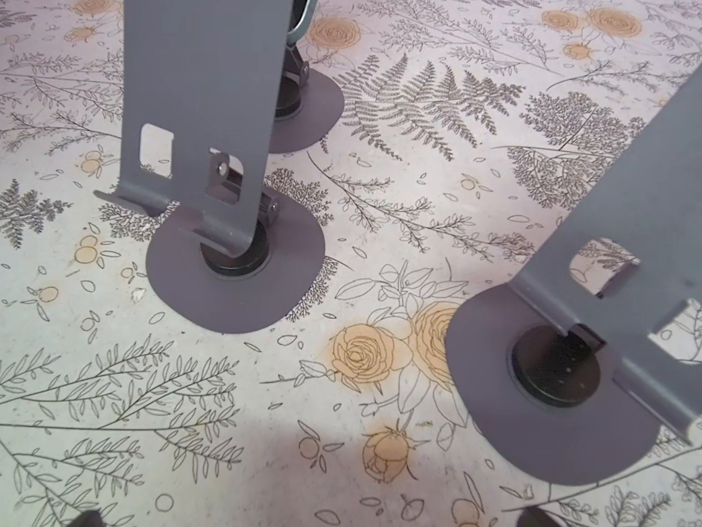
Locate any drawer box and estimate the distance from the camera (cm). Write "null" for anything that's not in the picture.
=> null
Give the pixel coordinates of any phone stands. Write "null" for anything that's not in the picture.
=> (205, 81)
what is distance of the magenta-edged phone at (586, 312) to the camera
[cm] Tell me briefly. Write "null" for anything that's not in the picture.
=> null
